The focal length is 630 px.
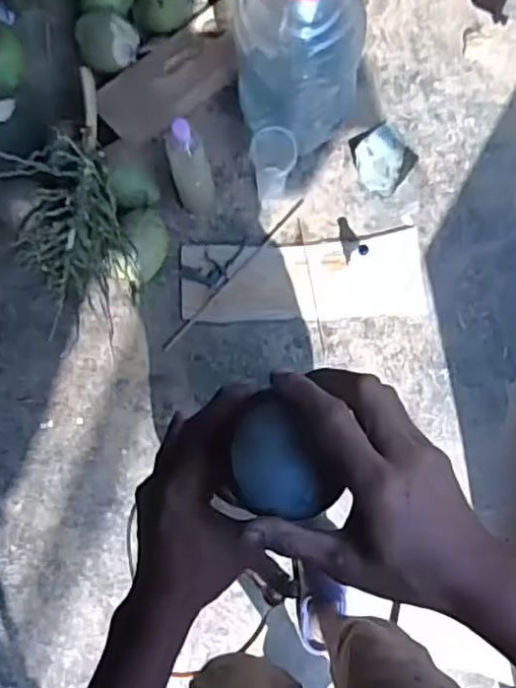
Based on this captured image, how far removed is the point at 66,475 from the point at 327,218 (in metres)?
0.792

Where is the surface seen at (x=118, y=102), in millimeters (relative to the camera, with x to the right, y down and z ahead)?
(-289, -481, 1477)

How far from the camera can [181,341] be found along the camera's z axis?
4.622ft

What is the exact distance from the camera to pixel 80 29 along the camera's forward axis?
4.825ft

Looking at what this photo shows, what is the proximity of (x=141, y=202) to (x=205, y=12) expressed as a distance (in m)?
0.421

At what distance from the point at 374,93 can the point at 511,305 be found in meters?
0.541

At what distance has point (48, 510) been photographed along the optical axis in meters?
1.330

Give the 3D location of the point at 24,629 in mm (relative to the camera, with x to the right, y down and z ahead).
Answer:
(-509, 619, 1280)

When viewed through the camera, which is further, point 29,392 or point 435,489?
point 29,392

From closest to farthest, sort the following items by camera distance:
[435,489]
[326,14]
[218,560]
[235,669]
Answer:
[435,489]
[218,560]
[235,669]
[326,14]

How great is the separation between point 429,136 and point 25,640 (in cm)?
139.7

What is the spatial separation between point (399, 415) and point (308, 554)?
96mm

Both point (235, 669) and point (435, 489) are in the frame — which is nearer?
point (435, 489)

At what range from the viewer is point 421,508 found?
0.339m

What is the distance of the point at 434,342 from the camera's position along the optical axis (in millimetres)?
1396

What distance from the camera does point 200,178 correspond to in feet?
4.290

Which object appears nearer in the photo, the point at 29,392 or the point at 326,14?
the point at 326,14

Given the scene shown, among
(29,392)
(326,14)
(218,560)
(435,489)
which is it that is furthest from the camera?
(29,392)

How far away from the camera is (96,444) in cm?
136.9

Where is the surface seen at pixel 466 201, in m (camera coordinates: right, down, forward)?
(0.452, -0.290, 1.446)

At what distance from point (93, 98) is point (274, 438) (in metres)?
1.190

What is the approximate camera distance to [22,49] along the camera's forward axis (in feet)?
4.799

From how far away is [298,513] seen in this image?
371 mm
